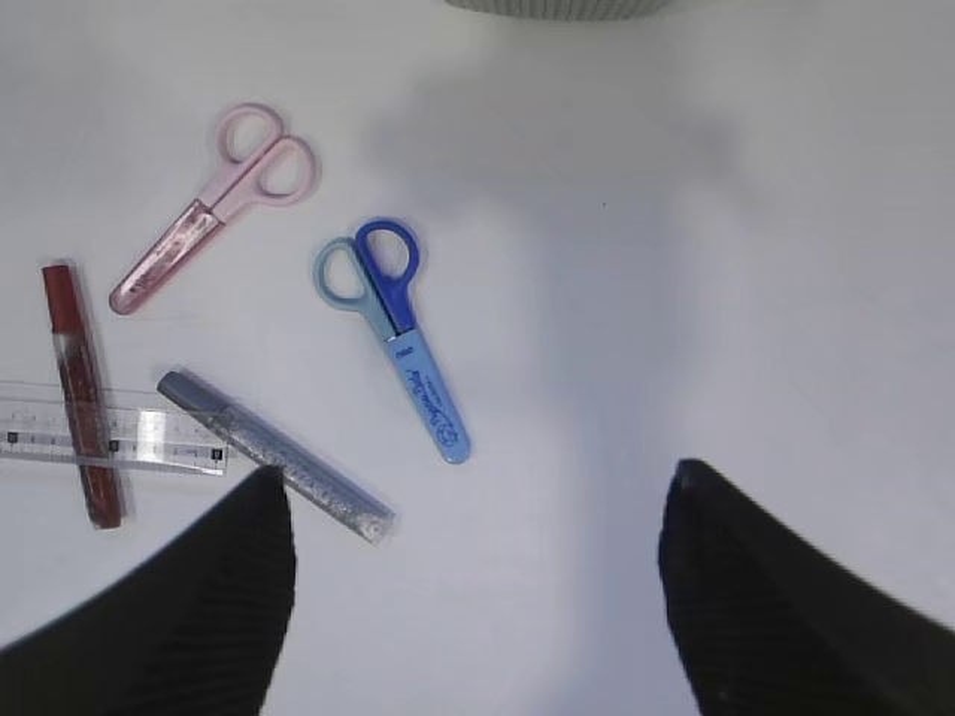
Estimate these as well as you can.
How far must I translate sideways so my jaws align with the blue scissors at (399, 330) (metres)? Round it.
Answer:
About 0.03 metres to the left, I think.
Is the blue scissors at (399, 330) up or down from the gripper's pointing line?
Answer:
Move down.
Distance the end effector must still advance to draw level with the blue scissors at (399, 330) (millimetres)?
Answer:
Approx. 221 millimetres.
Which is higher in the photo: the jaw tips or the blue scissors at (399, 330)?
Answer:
The blue scissors at (399, 330) is higher in the photo.
